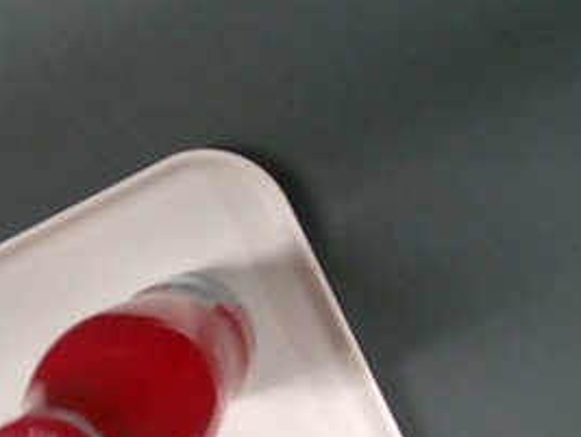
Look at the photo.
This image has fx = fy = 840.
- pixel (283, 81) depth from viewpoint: 33.0 cm
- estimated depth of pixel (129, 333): 21.4 cm
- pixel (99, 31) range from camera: 33.1 cm
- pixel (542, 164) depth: 32.8 cm
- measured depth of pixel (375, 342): 33.0 cm
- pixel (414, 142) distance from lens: 32.9 cm
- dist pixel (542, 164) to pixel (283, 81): 10.2 cm
